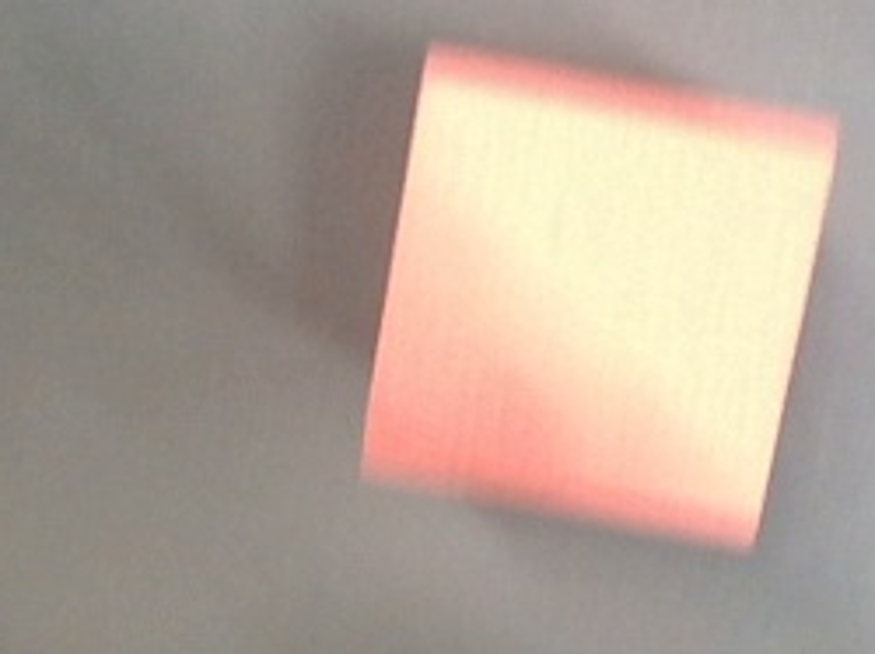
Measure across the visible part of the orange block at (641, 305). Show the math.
True span ≈ 5.7 cm
Opposite edges: (395, 258), (797, 336)
Apparent span = √((797 − 395)² + (336 − 258)²) = 409 px
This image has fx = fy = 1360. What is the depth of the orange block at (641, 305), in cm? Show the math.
Distance = focal length × true span / apparent span = 1360 × 5.7 / 409 = 19.0 cm
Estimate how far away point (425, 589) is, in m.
0.261
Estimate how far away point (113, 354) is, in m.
0.255
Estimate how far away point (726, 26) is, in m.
0.247
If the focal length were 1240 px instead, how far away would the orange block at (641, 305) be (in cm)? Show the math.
Distance = focal length × true span / apparent span = 1240 × 5.7 / 409 = 17.3 cm
